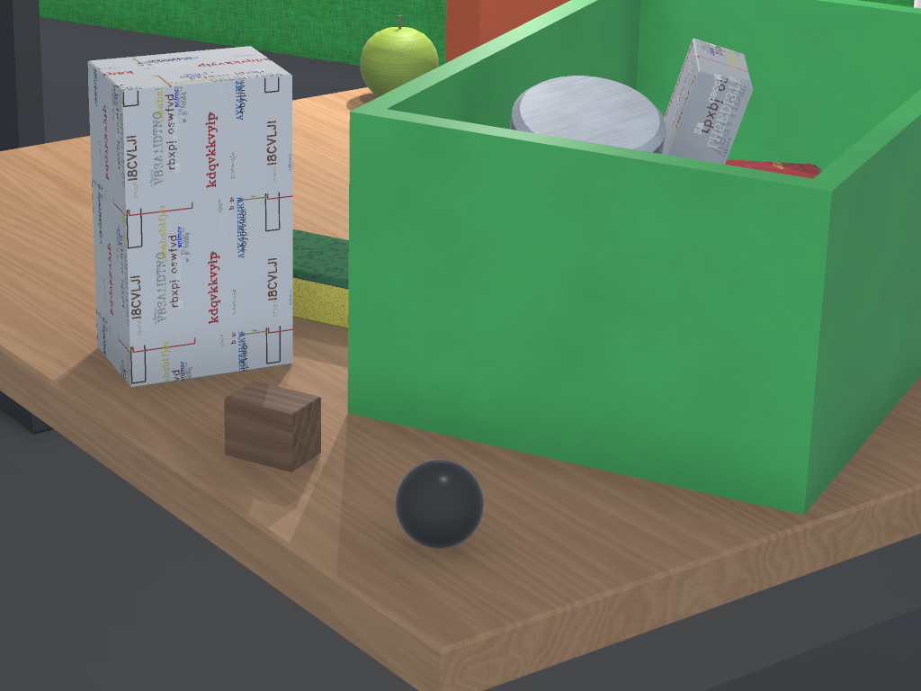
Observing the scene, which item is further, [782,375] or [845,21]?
[845,21]

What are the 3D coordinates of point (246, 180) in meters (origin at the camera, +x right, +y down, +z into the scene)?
(-0.117, -0.090, 1.304)

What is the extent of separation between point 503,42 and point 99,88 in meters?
0.24

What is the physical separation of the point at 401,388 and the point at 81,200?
0.43 meters

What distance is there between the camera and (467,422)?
1.26 m

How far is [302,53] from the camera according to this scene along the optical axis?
4.37 m

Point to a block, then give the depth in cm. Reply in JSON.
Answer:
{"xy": [272, 426], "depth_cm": 121.6}

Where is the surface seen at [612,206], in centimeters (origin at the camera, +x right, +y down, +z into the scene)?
(7.6, -6.9, 118.0)

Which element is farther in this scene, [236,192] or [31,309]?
[31,309]

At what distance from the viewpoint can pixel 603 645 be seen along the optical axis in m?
1.12

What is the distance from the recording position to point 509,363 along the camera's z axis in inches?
48.70

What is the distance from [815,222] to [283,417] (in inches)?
11.28

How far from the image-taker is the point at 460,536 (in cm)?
113.0

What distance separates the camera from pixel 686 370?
119.2cm

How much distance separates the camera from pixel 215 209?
1.30 m

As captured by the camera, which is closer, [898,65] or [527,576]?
[527,576]

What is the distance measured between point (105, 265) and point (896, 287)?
1.431 feet

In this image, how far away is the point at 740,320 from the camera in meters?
1.17
